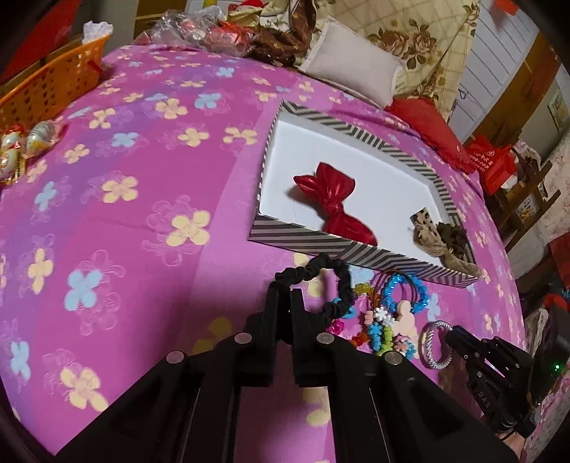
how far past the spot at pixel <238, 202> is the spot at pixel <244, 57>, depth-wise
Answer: 402 mm
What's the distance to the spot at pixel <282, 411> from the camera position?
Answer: 117 mm
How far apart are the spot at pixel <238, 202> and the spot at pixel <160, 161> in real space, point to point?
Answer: 101 mm
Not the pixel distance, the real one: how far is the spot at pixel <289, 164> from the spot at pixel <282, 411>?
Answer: 245 mm
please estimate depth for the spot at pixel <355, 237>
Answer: 193 mm
